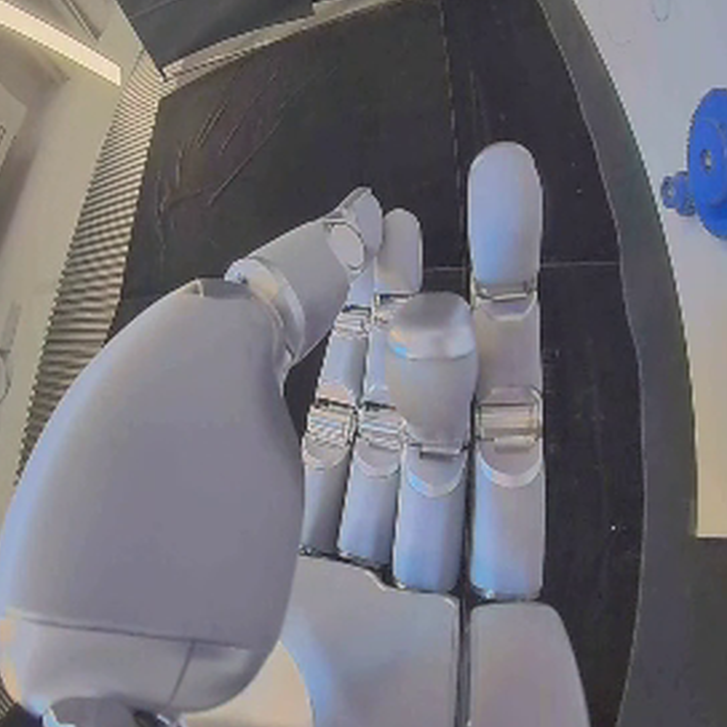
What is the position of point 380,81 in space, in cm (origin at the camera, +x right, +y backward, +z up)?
(7.1, -83.7, 57.3)

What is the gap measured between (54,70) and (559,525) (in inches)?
114.75

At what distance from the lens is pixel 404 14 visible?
0.868m

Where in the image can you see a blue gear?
(722,161)

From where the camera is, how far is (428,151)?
768 mm

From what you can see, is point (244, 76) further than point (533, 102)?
Yes

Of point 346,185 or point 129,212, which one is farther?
point 129,212

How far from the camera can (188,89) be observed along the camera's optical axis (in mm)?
1054

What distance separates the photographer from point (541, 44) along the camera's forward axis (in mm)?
753

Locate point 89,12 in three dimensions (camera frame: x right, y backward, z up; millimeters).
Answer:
(-1758, -1548, 2002)

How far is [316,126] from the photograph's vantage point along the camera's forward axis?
855 millimetres

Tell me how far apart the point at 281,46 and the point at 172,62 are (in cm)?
46.3

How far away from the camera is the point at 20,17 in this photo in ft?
2.418

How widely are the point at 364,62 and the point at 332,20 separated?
230mm

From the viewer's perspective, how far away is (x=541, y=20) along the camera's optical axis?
0.765 metres

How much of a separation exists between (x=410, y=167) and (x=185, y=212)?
2.059 ft

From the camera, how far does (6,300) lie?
3.652 ft

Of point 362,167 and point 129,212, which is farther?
point 129,212
